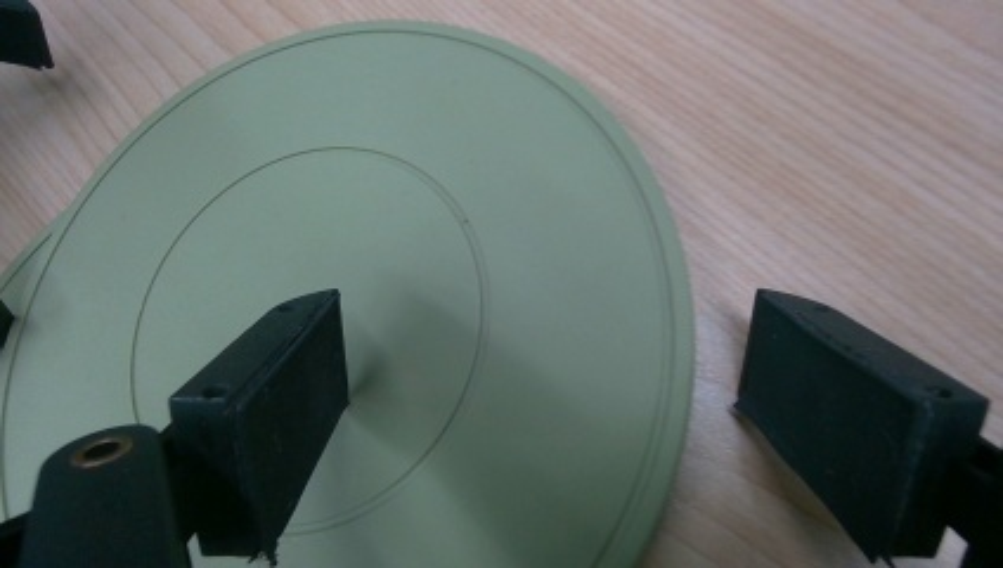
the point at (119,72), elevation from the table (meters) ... 0.00
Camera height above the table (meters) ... 0.11
